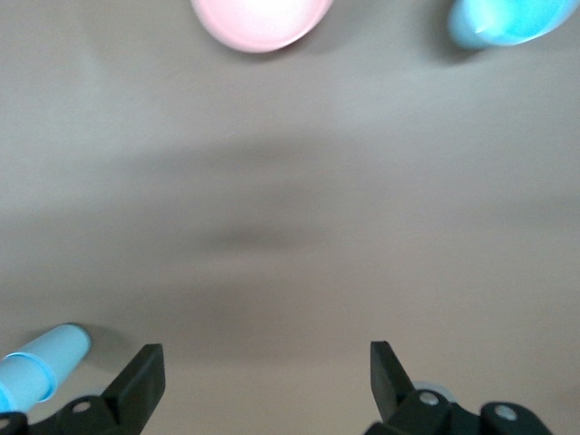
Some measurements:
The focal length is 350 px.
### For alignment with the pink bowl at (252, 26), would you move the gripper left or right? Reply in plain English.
To center on the pink bowl at (252, 26), the arm must translate left.

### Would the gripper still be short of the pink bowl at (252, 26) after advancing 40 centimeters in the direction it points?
No

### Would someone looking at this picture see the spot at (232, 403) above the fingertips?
No.

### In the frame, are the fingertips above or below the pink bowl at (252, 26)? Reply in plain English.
The fingertips appear below the pink bowl at (252, 26) in the frame.

